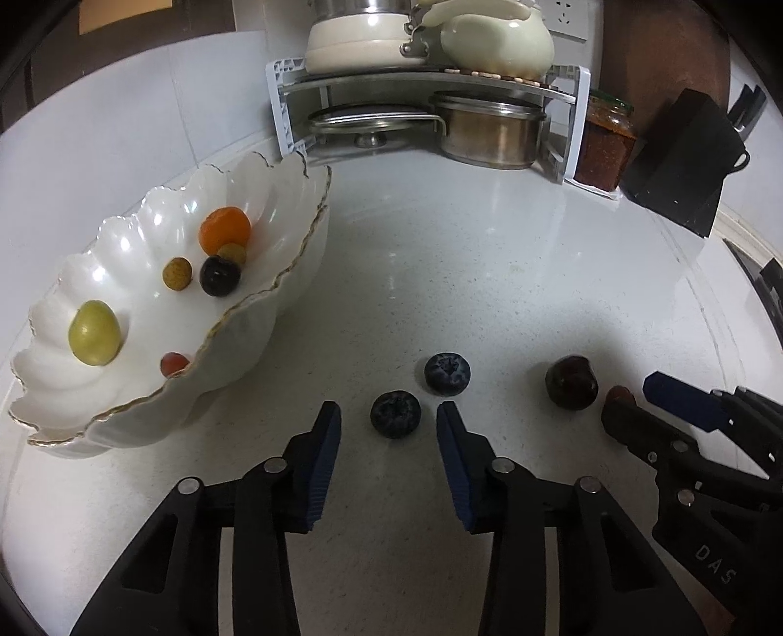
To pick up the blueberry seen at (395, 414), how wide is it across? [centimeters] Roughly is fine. Somewhere near 2 centimeters.
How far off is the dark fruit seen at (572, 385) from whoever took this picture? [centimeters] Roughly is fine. Estimated at 12 centimeters.
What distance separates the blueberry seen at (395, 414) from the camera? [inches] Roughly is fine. Close to 5 inches.
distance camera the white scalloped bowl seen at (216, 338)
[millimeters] 86 millimeters.
